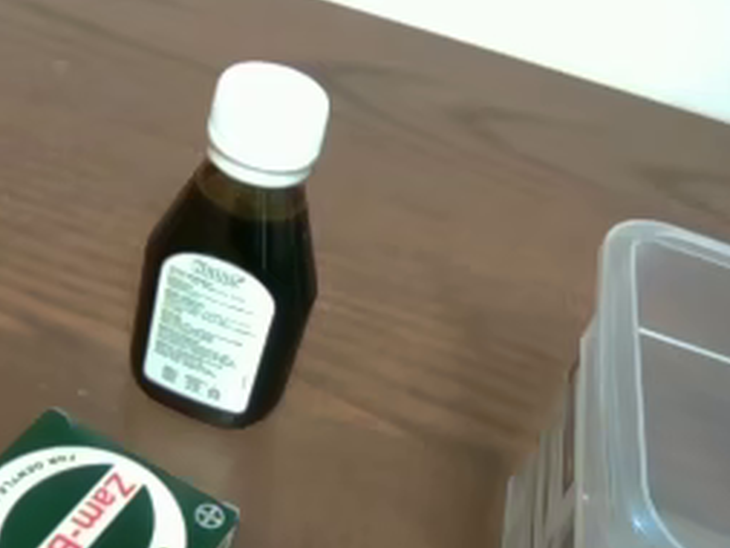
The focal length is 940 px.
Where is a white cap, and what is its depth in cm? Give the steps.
Position in the image: (269, 111)
Edges: (254, 182), (280, 66)
Size in pixels = sqrt((280 - 254)^2 + (182 - 66)^2) = 119 px
Actual size ≈ 3.3 cm
Depth = focal length * actual size / size in pixels = 940 * 3.3 / 119 = 26.1 cm
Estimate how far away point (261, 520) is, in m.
0.288
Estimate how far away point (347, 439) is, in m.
0.319
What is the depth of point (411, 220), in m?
0.422
